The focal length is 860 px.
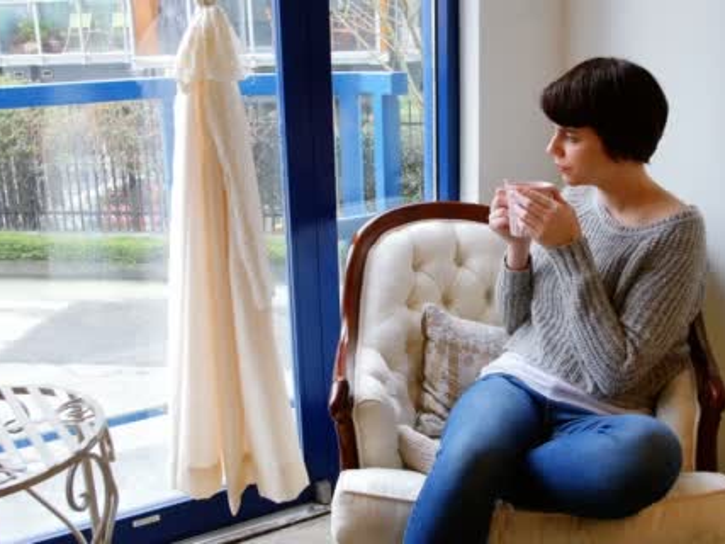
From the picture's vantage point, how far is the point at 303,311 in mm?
2163

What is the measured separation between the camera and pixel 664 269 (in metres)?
1.50

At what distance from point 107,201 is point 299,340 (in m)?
0.57

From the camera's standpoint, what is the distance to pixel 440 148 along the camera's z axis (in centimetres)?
231

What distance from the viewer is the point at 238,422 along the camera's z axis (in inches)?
77.4

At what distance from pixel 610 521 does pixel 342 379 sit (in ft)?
1.79

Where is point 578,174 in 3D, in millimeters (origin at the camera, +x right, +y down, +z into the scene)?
(403, -183, 1594)

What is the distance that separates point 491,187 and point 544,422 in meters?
0.85

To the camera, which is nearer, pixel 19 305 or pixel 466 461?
pixel 466 461

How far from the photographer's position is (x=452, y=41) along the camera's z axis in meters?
2.23

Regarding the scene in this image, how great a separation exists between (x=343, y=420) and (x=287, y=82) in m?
0.83

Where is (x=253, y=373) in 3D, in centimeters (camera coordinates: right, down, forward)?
(-24, 22, 193)

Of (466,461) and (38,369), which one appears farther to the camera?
(38,369)

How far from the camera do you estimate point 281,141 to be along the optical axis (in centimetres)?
207

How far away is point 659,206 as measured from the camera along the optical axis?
5.14 feet

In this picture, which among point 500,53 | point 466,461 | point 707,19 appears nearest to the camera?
point 466,461

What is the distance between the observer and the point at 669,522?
1397 mm

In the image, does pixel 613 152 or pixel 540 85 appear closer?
pixel 613 152

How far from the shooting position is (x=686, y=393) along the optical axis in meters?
1.61

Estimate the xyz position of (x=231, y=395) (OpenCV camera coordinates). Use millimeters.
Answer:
(-292, 276, 1952)

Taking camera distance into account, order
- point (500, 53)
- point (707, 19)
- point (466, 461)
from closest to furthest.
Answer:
1. point (466, 461)
2. point (707, 19)
3. point (500, 53)

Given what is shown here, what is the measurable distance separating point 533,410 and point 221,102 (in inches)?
34.5

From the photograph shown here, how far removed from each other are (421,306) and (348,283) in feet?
0.59
